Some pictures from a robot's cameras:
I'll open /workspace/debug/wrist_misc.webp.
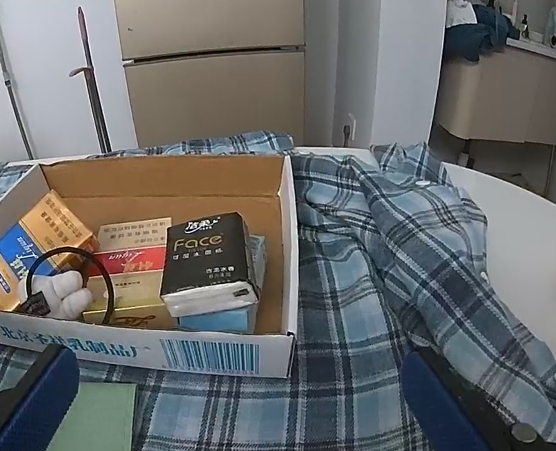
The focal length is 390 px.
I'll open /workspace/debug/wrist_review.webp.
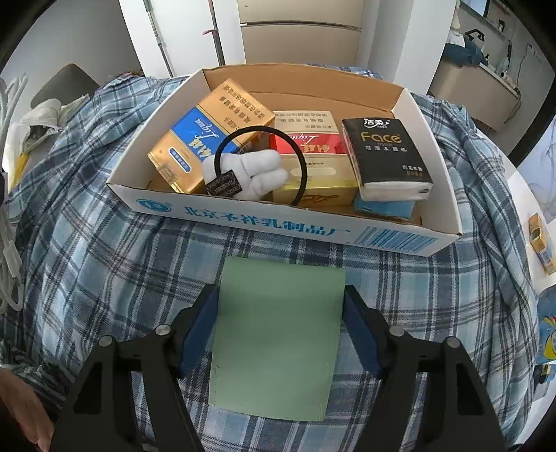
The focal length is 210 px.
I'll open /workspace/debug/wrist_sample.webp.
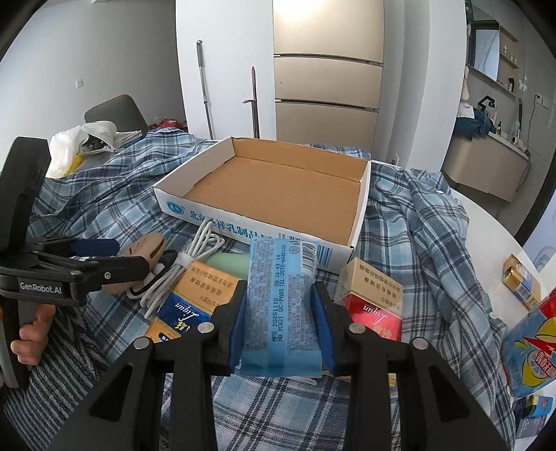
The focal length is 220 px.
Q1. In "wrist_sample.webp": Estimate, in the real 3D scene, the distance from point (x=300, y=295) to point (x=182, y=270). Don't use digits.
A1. one hundred eleven millimetres

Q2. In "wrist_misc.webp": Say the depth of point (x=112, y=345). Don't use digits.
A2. one hundred seventy-nine millimetres

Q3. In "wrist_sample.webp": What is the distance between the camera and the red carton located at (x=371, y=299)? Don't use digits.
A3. one hundred thirty-seven millimetres

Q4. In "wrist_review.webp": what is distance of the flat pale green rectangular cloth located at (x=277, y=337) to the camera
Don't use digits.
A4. one hundred five millimetres

